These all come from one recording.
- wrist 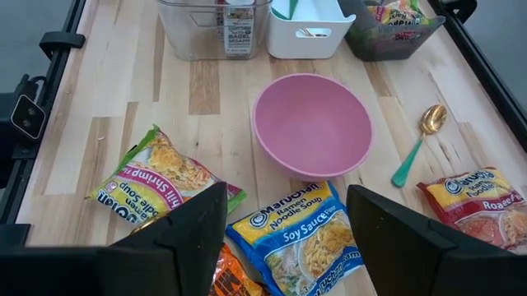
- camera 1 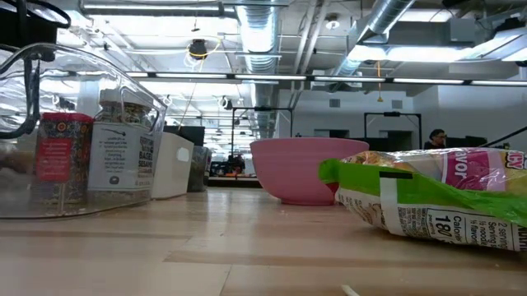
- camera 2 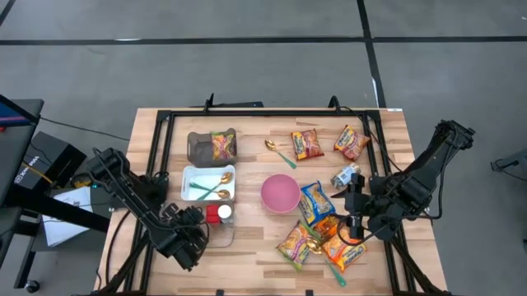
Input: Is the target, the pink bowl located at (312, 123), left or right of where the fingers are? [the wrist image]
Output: right
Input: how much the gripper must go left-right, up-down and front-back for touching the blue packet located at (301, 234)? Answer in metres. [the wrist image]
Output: 0.028 m right, 0.125 m down, 0.134 m forward
